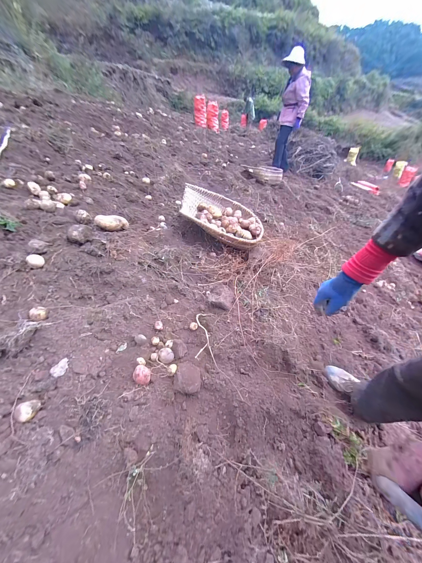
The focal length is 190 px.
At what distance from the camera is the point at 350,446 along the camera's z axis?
687 mm

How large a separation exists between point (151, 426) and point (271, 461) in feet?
1.337

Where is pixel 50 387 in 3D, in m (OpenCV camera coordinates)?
(-0.470, 0.310, 0.567)

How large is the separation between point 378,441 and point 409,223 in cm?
87.5

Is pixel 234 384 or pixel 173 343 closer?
pixel 234 384

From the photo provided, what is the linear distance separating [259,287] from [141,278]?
617mm

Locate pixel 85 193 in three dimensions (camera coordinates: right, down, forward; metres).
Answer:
(-0.744, -0.522, 1.146)

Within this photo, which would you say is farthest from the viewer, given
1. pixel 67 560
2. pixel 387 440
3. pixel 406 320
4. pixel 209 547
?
pixel 406 320

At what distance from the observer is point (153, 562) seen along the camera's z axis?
0.433 m

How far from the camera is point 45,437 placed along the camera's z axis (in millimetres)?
492

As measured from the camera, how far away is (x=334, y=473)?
23.17 inches

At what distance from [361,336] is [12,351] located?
5.212 feet

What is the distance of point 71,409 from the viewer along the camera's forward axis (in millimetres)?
562

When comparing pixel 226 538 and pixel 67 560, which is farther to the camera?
pixel 226 538

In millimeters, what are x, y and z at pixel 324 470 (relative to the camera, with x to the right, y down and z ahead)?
(350, 585, 599)

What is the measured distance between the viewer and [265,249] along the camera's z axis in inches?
52.39

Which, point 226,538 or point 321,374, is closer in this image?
point 226,538

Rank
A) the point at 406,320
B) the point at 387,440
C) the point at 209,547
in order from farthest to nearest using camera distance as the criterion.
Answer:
the point at 406,320, the point at 387,440, the point at 209,547

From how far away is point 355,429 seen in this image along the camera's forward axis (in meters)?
0.776

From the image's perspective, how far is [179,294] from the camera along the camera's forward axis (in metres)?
1.012

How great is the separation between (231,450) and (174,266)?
2.591ft

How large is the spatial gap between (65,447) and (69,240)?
0.795 m

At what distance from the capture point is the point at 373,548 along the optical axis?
0.507 meters
